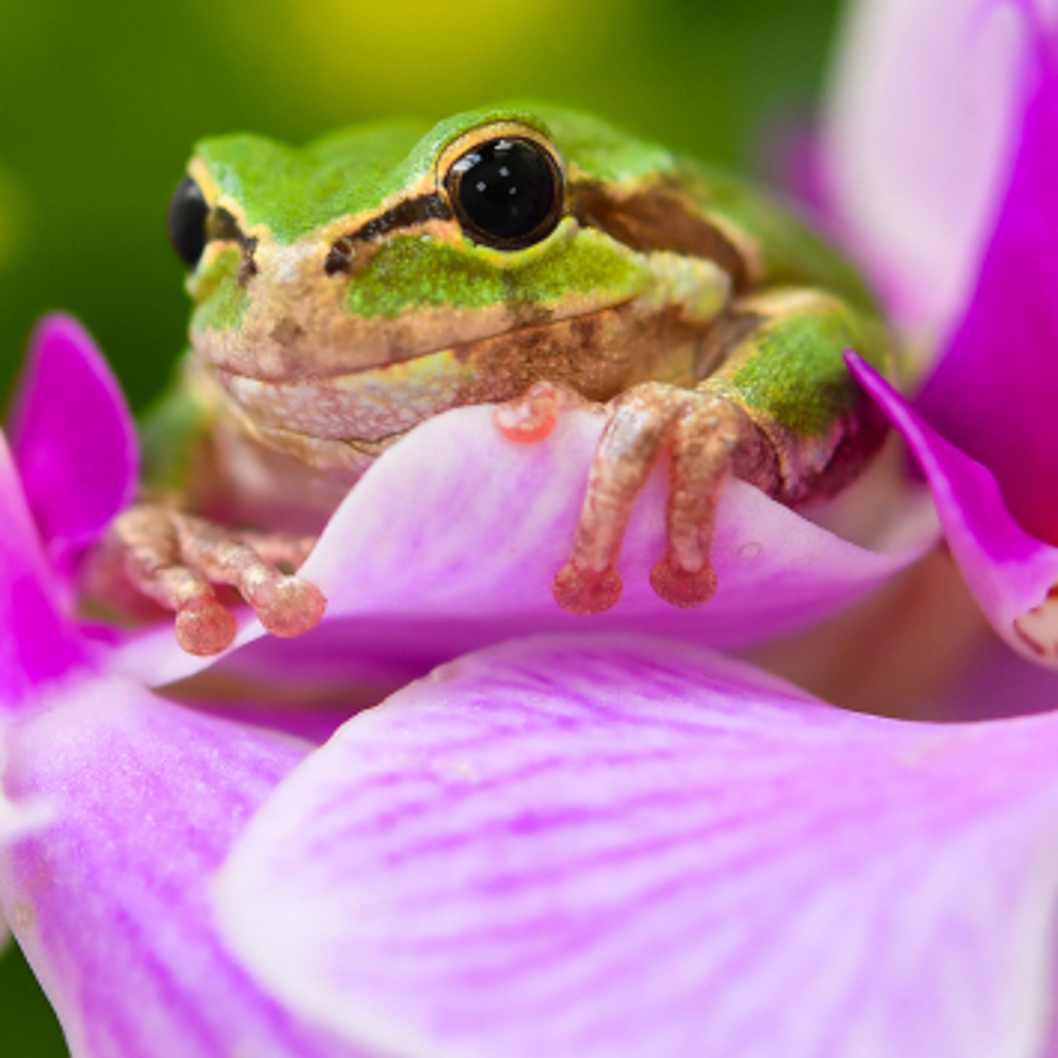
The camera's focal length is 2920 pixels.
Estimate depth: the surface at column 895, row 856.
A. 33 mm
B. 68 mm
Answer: B
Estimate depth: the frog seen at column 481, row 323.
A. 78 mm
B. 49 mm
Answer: A
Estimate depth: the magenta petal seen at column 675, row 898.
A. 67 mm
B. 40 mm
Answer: A
